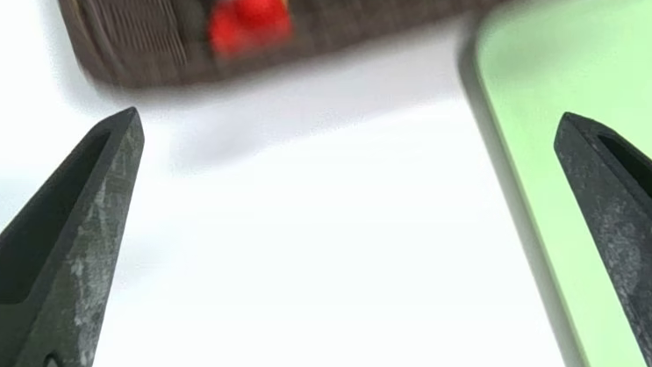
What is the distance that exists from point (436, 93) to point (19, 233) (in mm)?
291

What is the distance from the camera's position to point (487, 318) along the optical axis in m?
0.316

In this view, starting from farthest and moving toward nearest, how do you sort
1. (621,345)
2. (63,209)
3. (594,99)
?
(594,99), (621,345), (63,209)

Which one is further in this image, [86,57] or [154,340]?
[154,340]

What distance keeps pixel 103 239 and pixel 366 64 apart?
275mm

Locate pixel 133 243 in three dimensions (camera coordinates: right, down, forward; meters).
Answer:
(-0.114, 0.035, 0.334)

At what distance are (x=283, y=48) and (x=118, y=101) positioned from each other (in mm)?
142

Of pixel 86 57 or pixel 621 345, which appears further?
pixel 621 345

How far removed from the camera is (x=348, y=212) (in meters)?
0.332

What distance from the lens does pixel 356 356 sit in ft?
1.033

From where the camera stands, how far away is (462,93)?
0.344 meters

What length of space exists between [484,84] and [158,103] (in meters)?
0.202

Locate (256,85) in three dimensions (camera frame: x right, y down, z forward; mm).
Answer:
(-44, -62, 351)

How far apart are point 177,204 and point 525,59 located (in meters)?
0.227

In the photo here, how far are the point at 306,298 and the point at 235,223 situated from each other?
0.197ft

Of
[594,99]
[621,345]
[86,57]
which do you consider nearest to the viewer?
[86,57]

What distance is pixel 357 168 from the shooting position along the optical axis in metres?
0.337

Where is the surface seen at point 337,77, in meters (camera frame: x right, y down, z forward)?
(0.007, -0.066, 0.350)

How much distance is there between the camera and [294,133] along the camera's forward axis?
0.344 metres

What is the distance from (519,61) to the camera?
34.3cm

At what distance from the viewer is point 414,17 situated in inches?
10.57

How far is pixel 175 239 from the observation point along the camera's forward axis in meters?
0.334

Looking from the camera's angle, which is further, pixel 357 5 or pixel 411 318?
pixel 357 5
